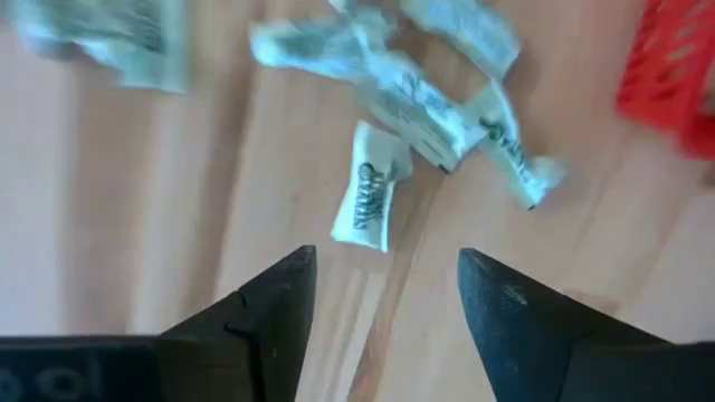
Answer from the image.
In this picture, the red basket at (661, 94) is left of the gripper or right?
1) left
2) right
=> 2) right
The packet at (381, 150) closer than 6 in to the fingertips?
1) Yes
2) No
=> 1) Yes
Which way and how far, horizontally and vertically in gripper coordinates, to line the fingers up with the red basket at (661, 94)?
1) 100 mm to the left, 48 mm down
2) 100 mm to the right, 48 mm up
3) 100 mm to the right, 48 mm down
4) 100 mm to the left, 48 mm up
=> 2) 100 mm to the right, 48 mm up
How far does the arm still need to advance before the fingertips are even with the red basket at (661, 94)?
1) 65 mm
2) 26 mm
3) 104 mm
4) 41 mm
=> 4) 41 mm
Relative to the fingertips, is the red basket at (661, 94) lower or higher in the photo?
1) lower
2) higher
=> 2) higher
